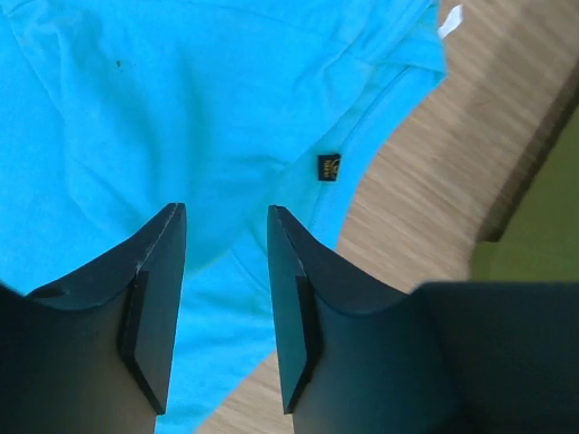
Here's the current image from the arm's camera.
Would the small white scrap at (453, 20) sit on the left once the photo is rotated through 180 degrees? Yes
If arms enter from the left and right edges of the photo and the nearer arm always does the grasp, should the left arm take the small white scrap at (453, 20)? No
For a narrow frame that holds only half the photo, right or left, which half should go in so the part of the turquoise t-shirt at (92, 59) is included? Left
